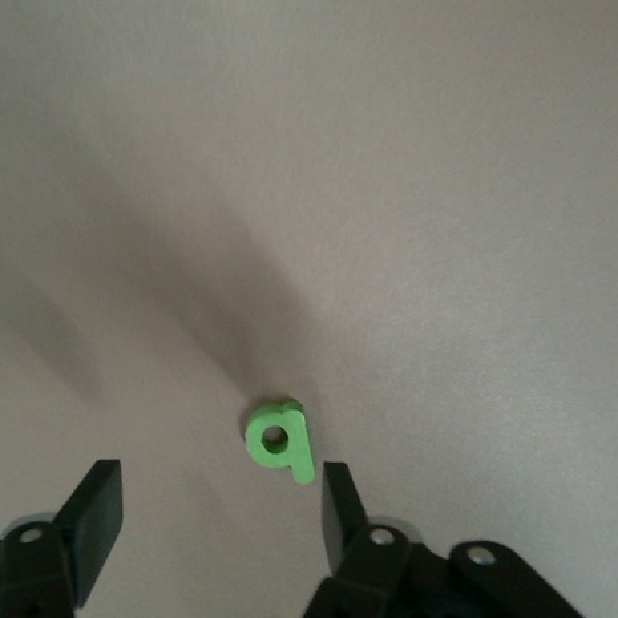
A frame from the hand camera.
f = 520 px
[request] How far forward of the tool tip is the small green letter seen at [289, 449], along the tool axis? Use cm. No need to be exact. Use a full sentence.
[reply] Along where the gripper points, the separation between its tips and the small green letter seen at [289, 449] is 4 centimetres.
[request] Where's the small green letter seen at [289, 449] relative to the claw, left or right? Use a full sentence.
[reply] To center on the small green letter seen at [289, 449], the arm must translate right.
